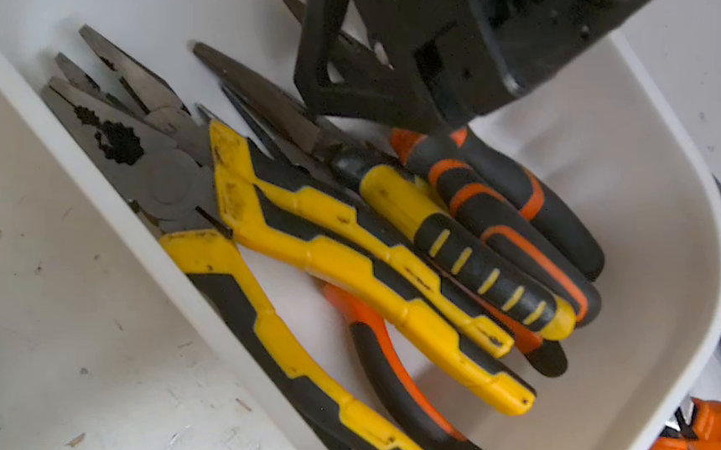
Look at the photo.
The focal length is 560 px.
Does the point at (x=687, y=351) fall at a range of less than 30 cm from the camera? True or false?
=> True.
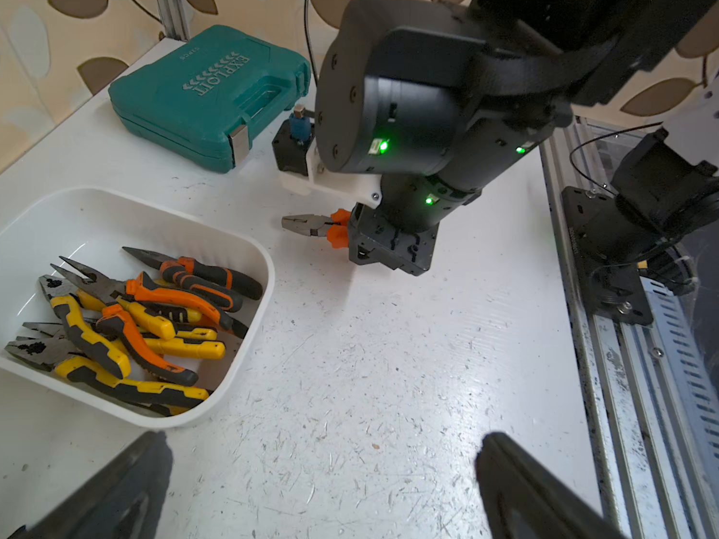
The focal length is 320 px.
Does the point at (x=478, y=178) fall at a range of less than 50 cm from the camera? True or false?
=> True.
